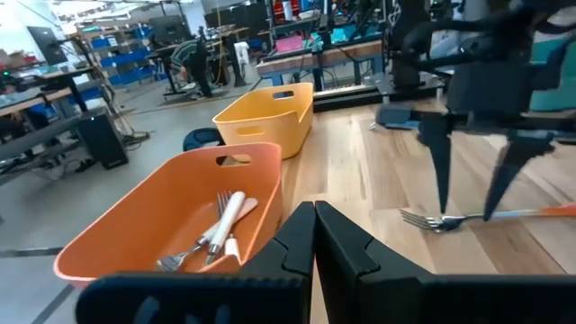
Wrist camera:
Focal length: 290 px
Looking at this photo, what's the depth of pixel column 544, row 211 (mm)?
Around 267 millimeters.
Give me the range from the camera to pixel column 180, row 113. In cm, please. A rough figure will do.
Around 448 centimeters.
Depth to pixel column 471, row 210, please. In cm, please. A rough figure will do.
Around 29 centimeters.
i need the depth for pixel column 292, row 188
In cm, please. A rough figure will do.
Around 39 centimeters.
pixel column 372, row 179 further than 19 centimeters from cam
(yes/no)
Yes.
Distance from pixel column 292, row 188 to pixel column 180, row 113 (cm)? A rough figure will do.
Around 450 centimeters.
